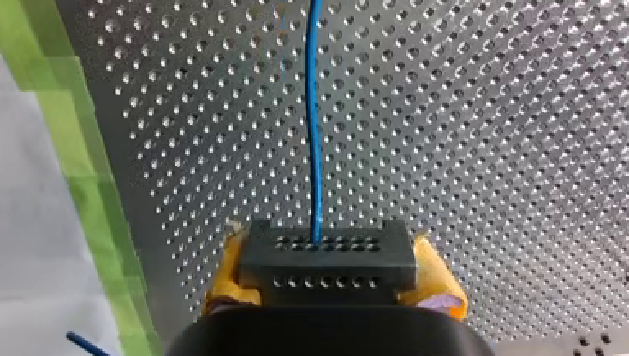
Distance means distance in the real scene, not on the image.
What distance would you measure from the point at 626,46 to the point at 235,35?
1.031ft

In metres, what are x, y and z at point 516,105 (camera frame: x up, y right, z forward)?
(0.062, 0.174, 0.425)

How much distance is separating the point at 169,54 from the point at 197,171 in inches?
4.24

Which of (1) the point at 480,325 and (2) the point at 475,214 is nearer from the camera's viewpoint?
(2) the point at 475,214

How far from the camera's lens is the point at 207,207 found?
461mm

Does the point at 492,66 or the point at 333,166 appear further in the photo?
the point at 333,166

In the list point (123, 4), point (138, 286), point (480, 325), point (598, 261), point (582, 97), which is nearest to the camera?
point (123, 4)

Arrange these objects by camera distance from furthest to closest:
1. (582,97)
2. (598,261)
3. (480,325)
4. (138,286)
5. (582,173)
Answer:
1. (480,325)
2. (598,261)
3. (138,286)
4. (582,173)
5. (582,97)

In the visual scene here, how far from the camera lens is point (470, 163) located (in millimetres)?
457

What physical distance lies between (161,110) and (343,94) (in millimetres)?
147

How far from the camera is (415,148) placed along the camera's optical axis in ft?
1.46

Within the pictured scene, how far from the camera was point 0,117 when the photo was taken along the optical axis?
0.40m

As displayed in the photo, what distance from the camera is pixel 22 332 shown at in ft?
1.81

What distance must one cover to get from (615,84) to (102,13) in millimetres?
413

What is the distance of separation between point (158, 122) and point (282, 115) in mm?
101

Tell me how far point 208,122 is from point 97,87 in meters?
0.09

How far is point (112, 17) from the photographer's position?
13.96 inches

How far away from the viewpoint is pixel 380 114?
41.8cm

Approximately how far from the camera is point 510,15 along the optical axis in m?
0.38

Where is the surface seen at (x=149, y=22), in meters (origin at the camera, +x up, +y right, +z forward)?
(0.111, -0.118, 0.359)

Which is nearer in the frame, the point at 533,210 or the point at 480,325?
the point at 533,210

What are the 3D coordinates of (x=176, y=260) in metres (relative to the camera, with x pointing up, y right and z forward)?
(-0.083, -0.139, 0.497)

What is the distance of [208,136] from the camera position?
418mm
